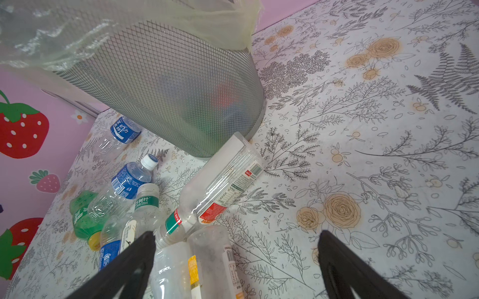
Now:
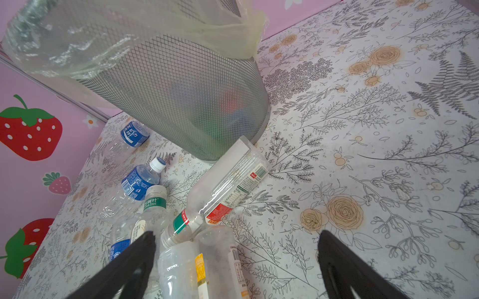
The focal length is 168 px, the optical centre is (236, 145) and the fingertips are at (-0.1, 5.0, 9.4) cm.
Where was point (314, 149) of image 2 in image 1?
[311, 145]
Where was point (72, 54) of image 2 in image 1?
[42, 41]
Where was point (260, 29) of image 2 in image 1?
[254, 17]
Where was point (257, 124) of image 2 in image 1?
[252, 119]
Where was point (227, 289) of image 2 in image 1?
[222, 290]
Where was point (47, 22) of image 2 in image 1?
[8, 3]
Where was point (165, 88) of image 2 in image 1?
[152, 81]
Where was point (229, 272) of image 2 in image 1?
[224, 273]
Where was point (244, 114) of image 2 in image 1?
[238, 109]
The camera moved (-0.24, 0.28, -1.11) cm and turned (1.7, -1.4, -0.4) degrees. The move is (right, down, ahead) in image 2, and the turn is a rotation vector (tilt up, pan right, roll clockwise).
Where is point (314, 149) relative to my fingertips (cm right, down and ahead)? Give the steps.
In image 1: (311, 145)
Lens distortion: small
Corrected for the turn = (311, 145) rotated by (-1.7, 1.4, 0.4) degrees = (316, 151)
Disparity in x = 316 - 314 = 2 px, too small to triangulate
Estimated depth: about 26.9 cm
Right of the camera = (x - centre x) * depth / focal length = (314 - 236) * 26.9 / 168 = 12.5 cm
Down from the camera = (y - centre y) * depth / focal length = (149 - 145) * 26.9 / 168 = 0.6 cm
Offset = (right, down, depth) - fingertips = (12.5, 0.6, 26.9) - (-0.1, 5.0, 9.4) = (12.6, -4.4, 17.5) cm
Between the fingers? no
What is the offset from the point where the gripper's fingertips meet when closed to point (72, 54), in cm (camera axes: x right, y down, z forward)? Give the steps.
In image 1: (42, 41)
Lens distortion: small
Corrected for the turn = (42, 41) rotated by (-1.7, 1.4, 0.4) degrees = (55, 49)
Disparity in x = 55 - 72 = -17 px
Pixels from centre = 55 - 236 = -181 px
Depth = (focal length * move right - pixels from centre * move ahead) / disparity = (168 * (-0.24) - (-181) * (-1.11)) / (-17) = (-40.32 - 200.91) / (-17) = -241.23 / (-17) = 14.2 cm
Right of the camera: about -13.9 cm
Down from the camera: about -7.3 cm
Offset = (right, down, depth) - fingertips = (-13.9, -7.3, 14.2) - (-0.1, 5.0, 9.4) = (-13.8, -12.3, 4.8) cm
Between the fingers? no
